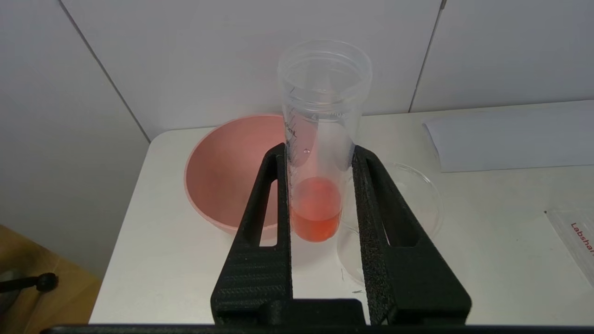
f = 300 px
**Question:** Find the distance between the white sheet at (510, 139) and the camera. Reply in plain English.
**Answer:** The white sheet at (510, 139) lies at roughly 0.397 m from the camera.

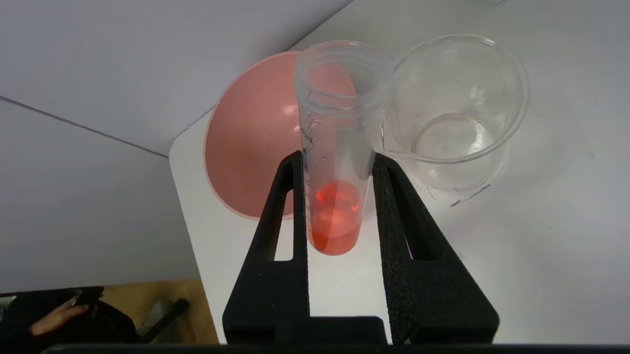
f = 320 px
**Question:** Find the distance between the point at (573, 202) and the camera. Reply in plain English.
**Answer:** The point at (573, 202) lies at roughly 0.230 m from the camera.

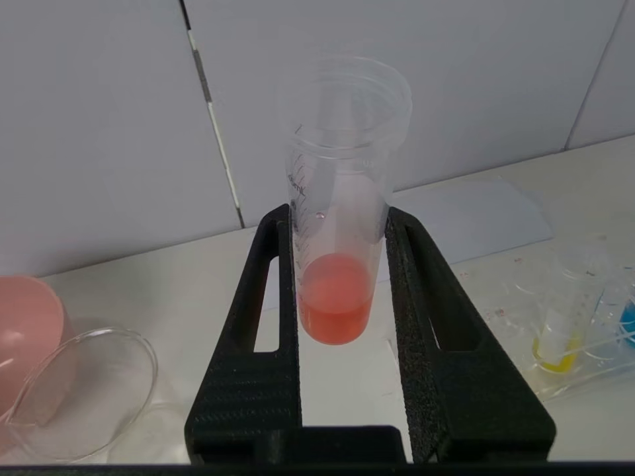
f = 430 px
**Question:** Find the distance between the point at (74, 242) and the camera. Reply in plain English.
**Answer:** The point at (74, 242) lies at roughly 0.425 m from the camera.

